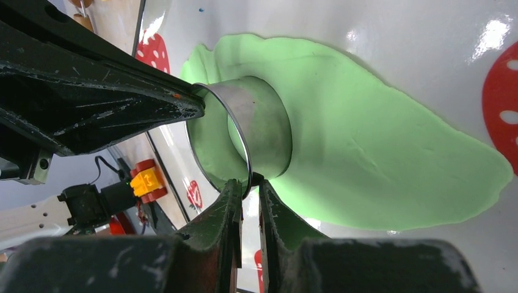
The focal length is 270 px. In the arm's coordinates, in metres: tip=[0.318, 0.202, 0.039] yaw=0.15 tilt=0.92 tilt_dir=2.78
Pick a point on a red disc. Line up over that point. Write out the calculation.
Red disc: pixel (501, 85)
Where the gripper would land: (281, 170)
Error right in the image ≈ 0.085 m
Error up in the image ≈ 0.068 m
Image right, in the arm's axes = (cos(yaw), sin(yaw)) = (cos(0.15), sin(0.15)) = (0.989, 0.149)
Image up, in the arm's axes = (-sin(yaw), cos(yaw)) = (-0.149, 0.989)
Move = error right · image right + error up · image up = 0.085 · (0.989, 0.149) + 0.068 · (-0.149, 0.989) = (0.074, 0.080) m
New position = tip + move = (0.318, 0.202) + (0.074, 0.080) = (0.392, 0.282) m
Length of the move = √(0.074² + 0.080²) = 0.109 m
Already lined up (within 0.02 m)? 0.109 ≥ 0.02, so no
